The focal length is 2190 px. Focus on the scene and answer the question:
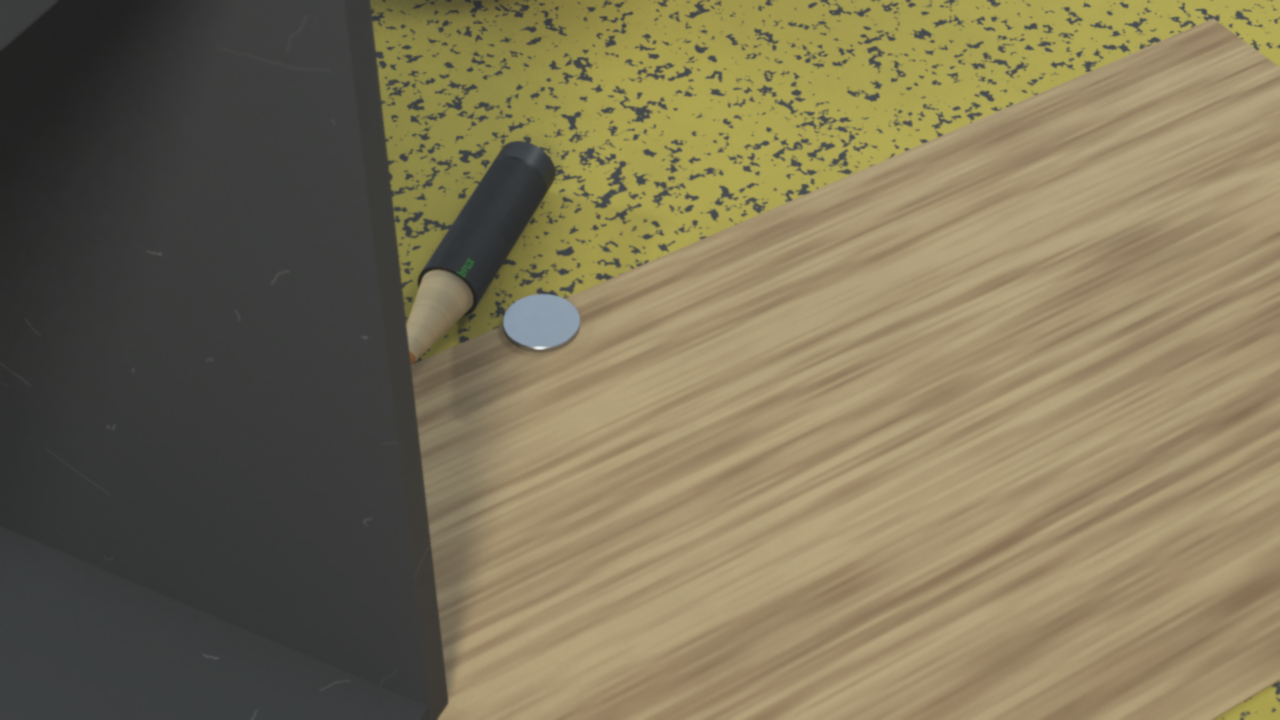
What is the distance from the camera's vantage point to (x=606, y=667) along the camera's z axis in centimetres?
52.9

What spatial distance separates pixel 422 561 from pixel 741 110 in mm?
248

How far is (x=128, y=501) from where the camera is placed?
51.4 centimetres

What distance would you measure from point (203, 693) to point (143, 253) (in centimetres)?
12.2

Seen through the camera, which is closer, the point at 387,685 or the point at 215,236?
the point at 215,236

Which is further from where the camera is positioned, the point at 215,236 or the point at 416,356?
the point at 416,356

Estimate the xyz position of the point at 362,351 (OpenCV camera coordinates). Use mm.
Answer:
(-55, -2, 432)

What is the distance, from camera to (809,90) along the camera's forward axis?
2.254ft

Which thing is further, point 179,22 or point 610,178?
point 610,178

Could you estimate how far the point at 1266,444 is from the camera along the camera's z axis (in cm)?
58.0

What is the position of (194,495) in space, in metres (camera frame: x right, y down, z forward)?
(-0.101, 0.031, 0.498)

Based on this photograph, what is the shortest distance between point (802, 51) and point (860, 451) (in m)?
0.174

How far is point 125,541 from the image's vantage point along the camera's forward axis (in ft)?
1.729

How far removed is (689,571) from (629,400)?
61 millimetres

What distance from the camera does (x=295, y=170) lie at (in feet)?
1.328

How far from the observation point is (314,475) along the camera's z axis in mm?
470

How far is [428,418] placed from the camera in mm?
587

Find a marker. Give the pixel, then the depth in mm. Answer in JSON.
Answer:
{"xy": [478, 242], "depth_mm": 611}
